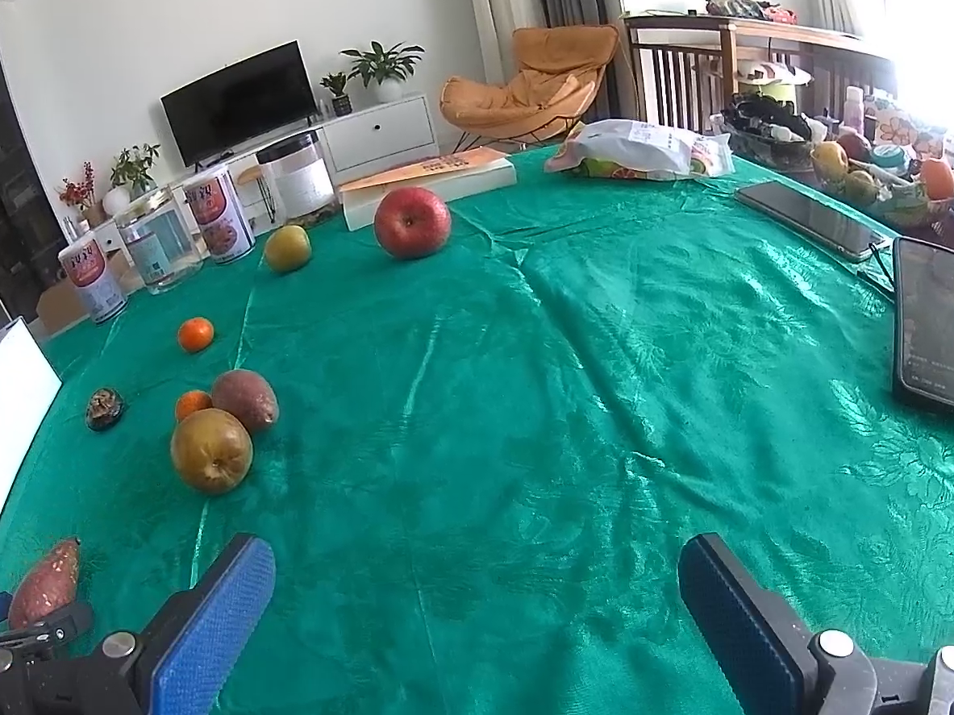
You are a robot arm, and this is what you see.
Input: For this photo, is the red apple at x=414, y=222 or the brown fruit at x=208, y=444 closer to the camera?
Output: brown fruit
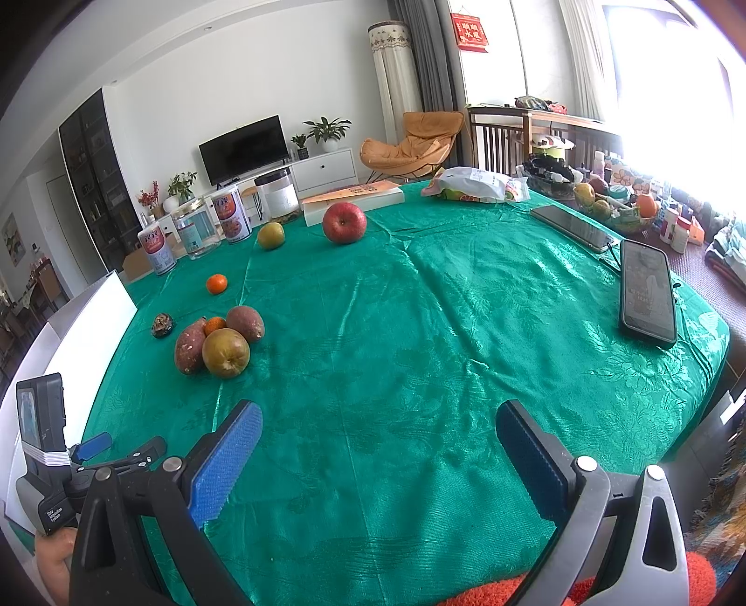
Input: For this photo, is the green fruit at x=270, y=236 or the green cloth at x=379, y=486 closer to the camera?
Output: green cloth
